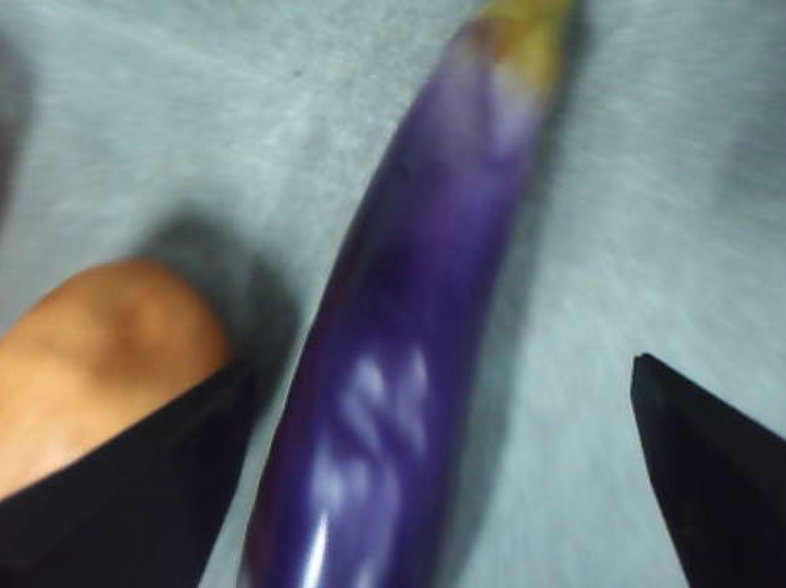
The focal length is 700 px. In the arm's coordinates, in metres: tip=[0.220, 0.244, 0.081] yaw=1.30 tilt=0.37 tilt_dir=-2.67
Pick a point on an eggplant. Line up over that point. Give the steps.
Eggplant: at (423, 308)
Spot straight below the gripper: (478, 339)
Error right in the image ≈ -0.010 m
Error up in the image ≈ 0.007 m
Image right, in the arm's axes = (cos(yaw), sin(yaw)) = (cos(1.30), sin(1.30)) = (0.267, 0.964)
Image up, in the arm's axes = (-sin(yaw), cos(yaw)) = (-0.964, 0.267)
Move = error right · image right + error up · image up = -0.010 · (0.267, 0.964) + 0.007 · (-0.964, 0.267) = (-0.009, -0.008) m
New position = tip + move = (0.220, 0.244) + (-0.009, -0.008) = (0.211, 0.236) m
Distance to move = √((-0.009)² + (-0.008)²) = 0.012 m
Lined up before the move (within 0.02 m)? 0.012 < 0.02, so yes
